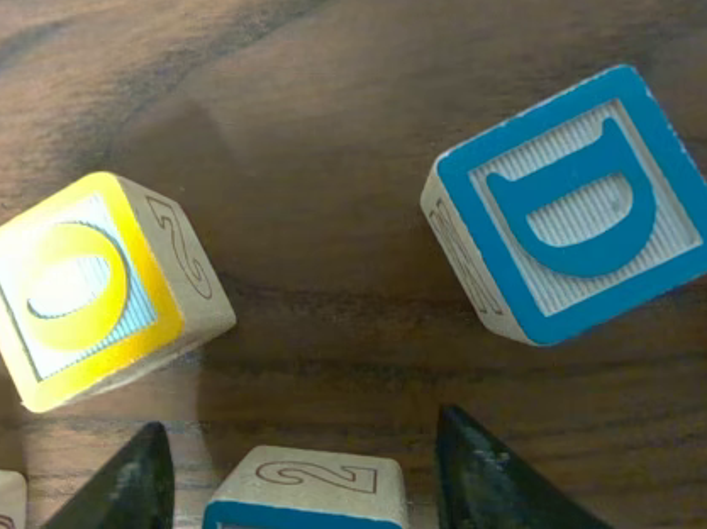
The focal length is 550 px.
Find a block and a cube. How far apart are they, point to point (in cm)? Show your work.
Block: pixel (570, 206), depth ~ 7.4 cm
Cube: pixel (306, 509), depth ~ 7.7 cm
Offset in the image plane ~ 5.6 cm
Depth offset = 7.7 - 7.4 = 0.3 cm
Total distance = sqrt(offset in the image plane**2 + depth offset**2) = sqrt(5.6**2 + 0.3**2) = 5.6 cm
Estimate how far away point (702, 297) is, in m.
0.098
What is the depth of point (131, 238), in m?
0.085
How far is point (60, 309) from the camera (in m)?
0.086
